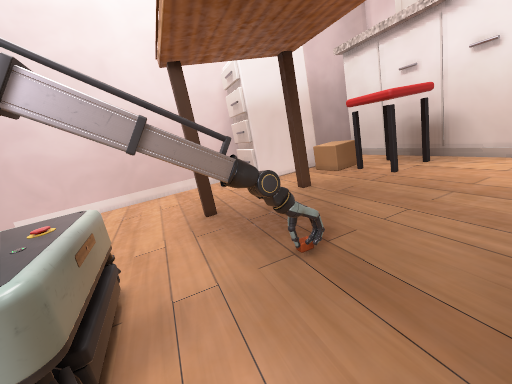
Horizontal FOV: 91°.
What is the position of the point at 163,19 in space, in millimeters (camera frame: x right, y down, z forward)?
(-272, -508, 744)

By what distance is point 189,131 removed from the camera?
1193 millimetres

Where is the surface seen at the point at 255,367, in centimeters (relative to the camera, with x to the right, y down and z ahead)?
(-0.1, 29.4, 42.3)

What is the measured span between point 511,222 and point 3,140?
2.57m

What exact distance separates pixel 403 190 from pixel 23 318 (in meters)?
1.24

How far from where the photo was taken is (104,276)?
2.002ft

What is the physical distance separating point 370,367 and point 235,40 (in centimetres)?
112.0

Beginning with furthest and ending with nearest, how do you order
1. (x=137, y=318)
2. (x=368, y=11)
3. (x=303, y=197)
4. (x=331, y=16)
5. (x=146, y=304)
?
1. (x=368, y=11)
2. (x=303, y=197)
3. (x=331, y=16)
4. (x=146, y=304)
5. (x=137, y=318)

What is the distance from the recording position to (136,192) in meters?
1.99

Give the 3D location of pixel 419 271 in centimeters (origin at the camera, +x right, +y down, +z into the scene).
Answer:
(37.3, 18.1, 57.6)

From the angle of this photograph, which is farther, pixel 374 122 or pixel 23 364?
pixel 374 122

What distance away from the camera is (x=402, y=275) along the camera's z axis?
0.57m

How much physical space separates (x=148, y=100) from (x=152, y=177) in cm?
58.8

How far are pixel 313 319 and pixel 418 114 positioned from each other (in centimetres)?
168.6

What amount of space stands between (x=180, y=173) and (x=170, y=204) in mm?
424

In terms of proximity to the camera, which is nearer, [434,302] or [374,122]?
[434,302]

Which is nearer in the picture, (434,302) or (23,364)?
(23,364)

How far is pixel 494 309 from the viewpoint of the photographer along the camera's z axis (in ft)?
1.45

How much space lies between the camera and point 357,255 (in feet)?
2.26

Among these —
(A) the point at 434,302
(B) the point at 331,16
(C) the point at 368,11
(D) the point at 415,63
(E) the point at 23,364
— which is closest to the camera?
(E) the point at 23,364

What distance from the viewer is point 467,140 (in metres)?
1.44

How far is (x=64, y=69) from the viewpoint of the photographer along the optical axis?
45.7cm

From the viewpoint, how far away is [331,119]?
2557 mm
